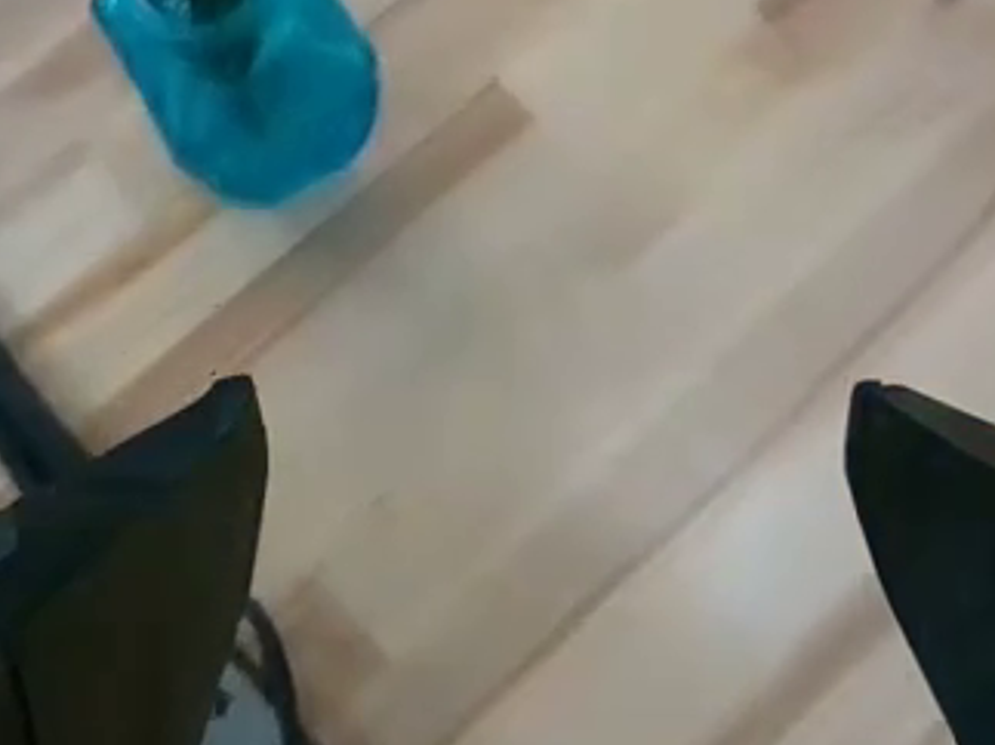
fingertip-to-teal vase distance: 19.1 cm
